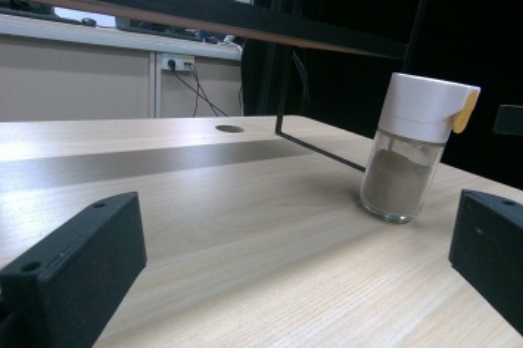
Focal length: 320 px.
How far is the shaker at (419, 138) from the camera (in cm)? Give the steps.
Real size: about 13.8 cm
Endpoints: (396, 222), (436, 80)
Size in the image = sqrt((436 - 396)^2 + (222 - 80)^2) = 148 px
Distance from the camera = focal length * real size / size in the image = 320 * 13.8 / 148 = 29.8 cm
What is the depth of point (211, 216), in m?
0.28
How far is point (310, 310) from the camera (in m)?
0.19
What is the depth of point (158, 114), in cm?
175.0
